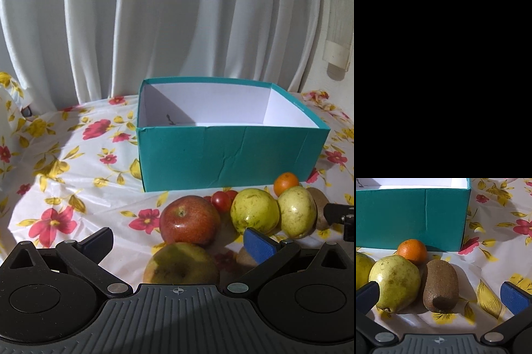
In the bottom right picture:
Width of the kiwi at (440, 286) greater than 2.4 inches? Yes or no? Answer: No
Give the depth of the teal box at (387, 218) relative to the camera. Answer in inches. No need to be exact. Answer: About 9 inches
